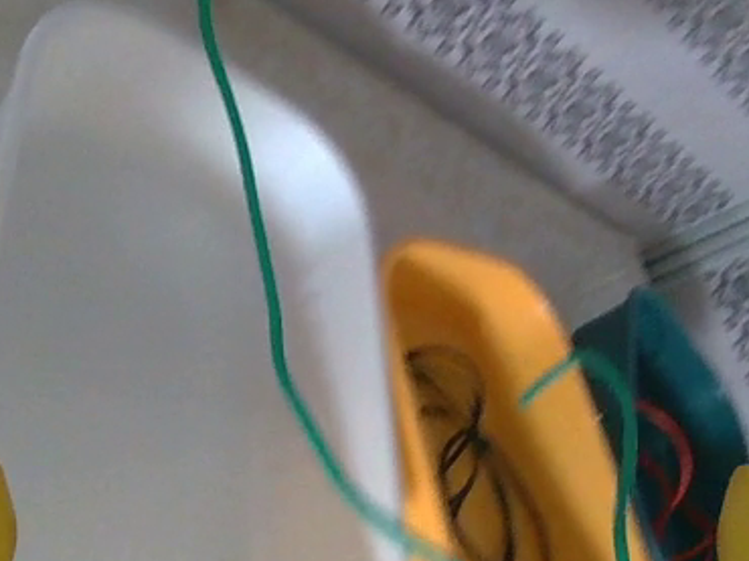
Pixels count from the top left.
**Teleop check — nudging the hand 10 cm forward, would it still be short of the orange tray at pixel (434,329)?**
Yes.

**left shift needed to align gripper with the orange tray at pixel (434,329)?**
No.

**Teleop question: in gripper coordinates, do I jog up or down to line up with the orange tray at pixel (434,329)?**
Down.

